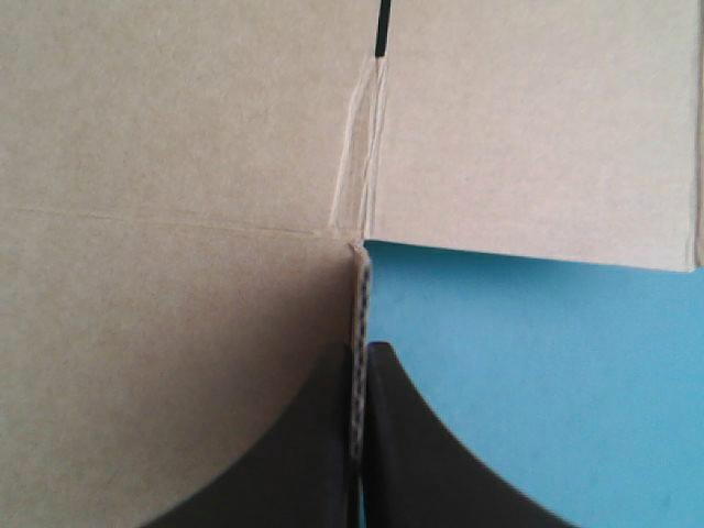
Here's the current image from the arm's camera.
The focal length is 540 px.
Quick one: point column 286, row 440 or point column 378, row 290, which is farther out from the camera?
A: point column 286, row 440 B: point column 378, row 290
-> B
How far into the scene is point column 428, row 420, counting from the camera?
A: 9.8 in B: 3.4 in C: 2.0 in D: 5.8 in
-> B
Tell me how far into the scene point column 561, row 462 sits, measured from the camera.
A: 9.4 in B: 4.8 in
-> A
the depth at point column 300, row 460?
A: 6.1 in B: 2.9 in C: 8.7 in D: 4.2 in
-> B
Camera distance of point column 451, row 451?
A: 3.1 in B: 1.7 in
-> A
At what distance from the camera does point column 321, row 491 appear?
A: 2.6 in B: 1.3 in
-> A
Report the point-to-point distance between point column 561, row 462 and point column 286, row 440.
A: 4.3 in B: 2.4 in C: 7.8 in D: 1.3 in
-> C
